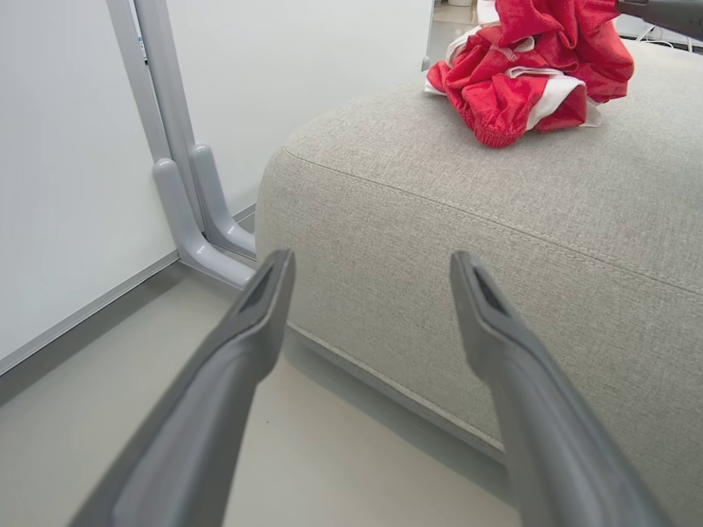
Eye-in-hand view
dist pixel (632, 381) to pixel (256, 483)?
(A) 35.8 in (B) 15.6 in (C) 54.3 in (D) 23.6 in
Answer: B
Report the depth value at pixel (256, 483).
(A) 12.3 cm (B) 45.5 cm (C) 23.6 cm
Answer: B
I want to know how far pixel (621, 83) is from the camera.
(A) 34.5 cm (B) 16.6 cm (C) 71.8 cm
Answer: A
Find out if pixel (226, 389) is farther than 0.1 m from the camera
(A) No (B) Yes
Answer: A
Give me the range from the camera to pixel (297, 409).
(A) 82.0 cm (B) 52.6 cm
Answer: B
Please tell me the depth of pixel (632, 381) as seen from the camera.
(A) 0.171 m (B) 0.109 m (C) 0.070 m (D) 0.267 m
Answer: D
